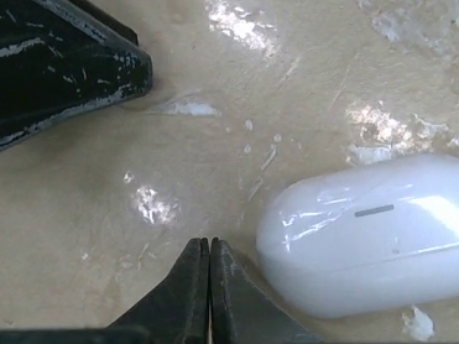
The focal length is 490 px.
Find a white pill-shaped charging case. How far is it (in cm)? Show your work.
Pixel: (407, 230)
Opposite edges: (369, 166), (397, 305)
Size in pixels = sqrt((397 - 369)^2 + (305 - 166)^2) = 142 px
Real size ≈ 3.8 cm
Distance = focal length * real size / size in pixels = 490 * 3.8 / 142 = 13.1 cm
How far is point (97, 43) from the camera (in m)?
0.130
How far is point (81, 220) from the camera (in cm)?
17.0
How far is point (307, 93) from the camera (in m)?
0.153
